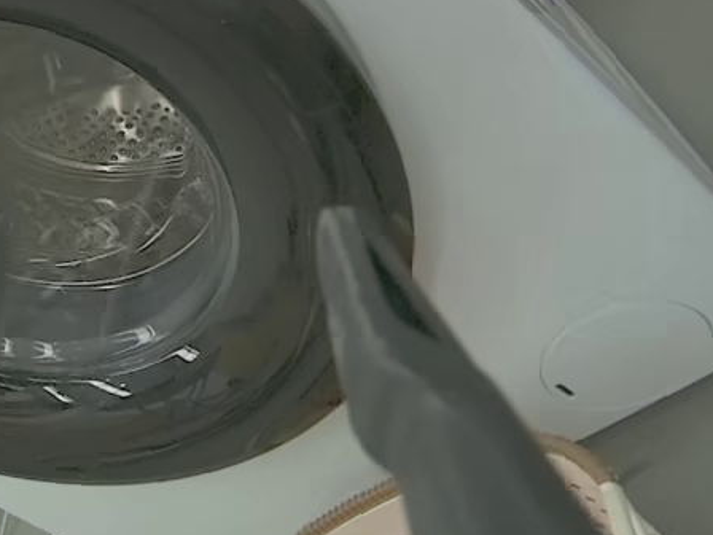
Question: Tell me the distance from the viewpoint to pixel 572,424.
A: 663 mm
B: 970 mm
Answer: A

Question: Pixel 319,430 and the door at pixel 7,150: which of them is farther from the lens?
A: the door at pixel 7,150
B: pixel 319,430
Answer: B

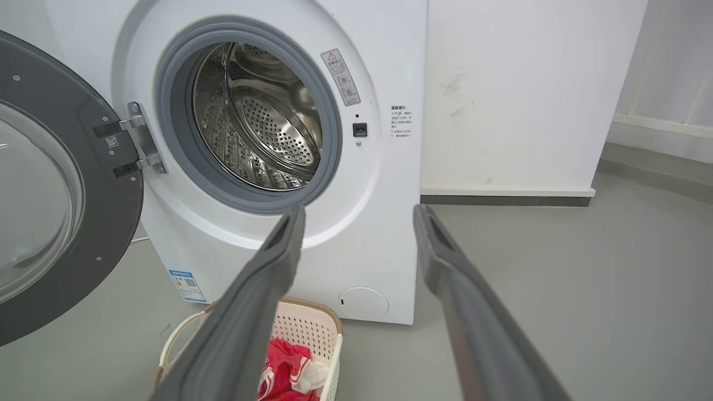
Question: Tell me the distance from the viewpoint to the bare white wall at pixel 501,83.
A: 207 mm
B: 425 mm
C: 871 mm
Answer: C

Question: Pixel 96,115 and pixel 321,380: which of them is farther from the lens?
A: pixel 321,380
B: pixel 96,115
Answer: A

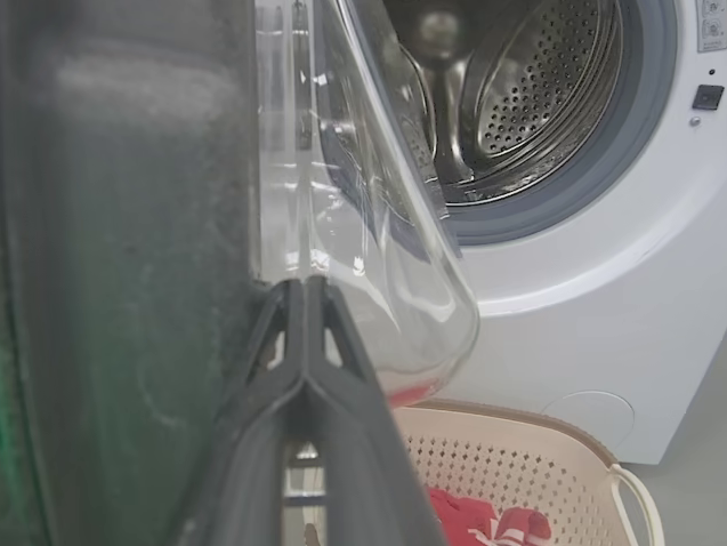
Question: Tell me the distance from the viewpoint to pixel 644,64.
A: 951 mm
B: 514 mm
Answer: B

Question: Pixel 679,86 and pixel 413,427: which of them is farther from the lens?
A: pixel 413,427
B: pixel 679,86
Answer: A

